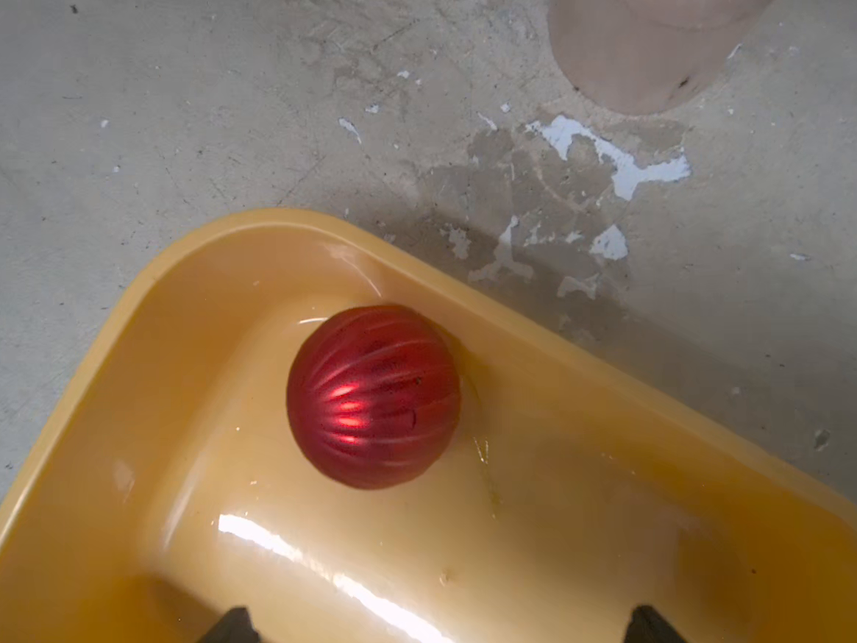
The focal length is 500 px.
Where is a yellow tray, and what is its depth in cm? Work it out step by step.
Pixel: (56, 528)
Edge pixels: (3, 504), (850, 504)
Size in pixels = 850 - 3 = 847 px
Real size ≈ 22.6 cm
Distance = focal length × real size / size in pixels = 500 × 22.6 / 847 = 13.3 cm
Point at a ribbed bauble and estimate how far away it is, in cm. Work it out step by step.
Pixel: (372, 397)
Edge pixels: (286, 407), (460, 387)
Size in pixels = √((460 - 286)² + (407 - 387)²) = 175 px
Real size ≈ 5.5 cm
Distance = focal length × real size / size in pixels = 500 × 5.5 / 175 = 15.7 cm
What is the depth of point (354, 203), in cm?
20.9
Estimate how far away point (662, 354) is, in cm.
20.2
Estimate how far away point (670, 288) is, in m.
0.20
